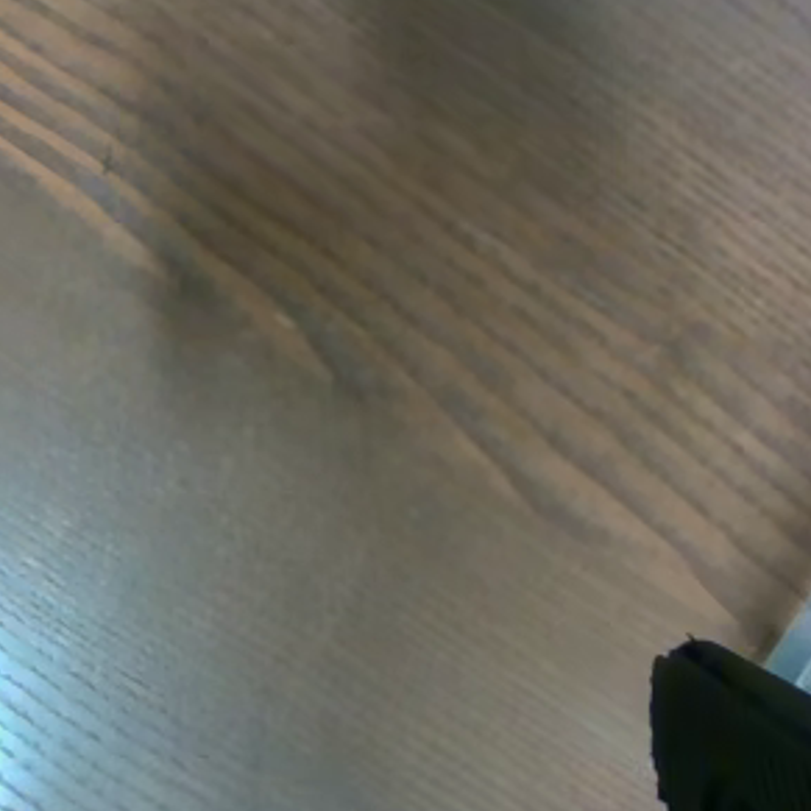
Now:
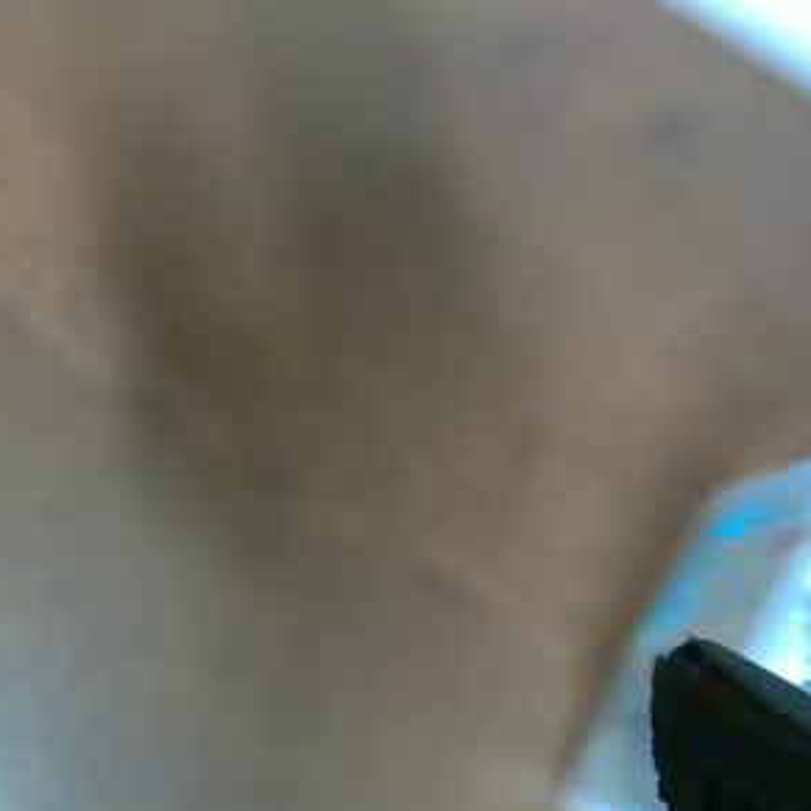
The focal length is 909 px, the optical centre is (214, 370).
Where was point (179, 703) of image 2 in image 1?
[234, 661]
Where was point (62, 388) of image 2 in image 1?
[89, 279]
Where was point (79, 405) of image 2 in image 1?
[110, 300]
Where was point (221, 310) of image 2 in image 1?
[290, 175]
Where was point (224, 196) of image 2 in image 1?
[295, 21]
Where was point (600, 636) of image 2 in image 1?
[761, 587]
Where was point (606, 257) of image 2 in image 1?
[806, 94]
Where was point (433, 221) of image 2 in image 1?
[573, 49]
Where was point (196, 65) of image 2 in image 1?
out of view
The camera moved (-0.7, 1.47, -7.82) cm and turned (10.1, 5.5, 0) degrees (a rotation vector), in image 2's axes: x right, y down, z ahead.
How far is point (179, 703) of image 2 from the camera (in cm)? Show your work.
Match in image 1: (234, 661)
Lens distortion: small
With the camera's turn undone = (234, 661) rotated by (-10.1, -5.5, 0) degrees = (145, 851)
Disparity in y = 851 - 703 = 148 px
Pixels from centre = 851 - 370 = 481 px
Depth = (focal length · move down - pixels from centre · move ahead) / disparity = (909 · 1.47 - 481 · (-7.82)) / 148 = (1336.23 - (-3761.42)) / 148 = 5097.65 / 148 = 34.4 cm
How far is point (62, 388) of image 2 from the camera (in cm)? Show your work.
Match in image 1: (89, 279)
Lens distortion: small
With the camera's turn undone = (89, 279) rotated by (-10.1, -5.5, 0) degrees = (-1, 440)
Disparity in x = -1 - 62 = -63 px
Pixels from centre = -1 - 214 = -215 px
Depth = (focal length · move right - pixels from centre · move ahead) / disparity = (909 · (-0.7) - (-215) · (-7.82)) / (-63) = (-636.3 - 1681.3) / (-63) = -2317.6 / (-63) = 36.8 cm
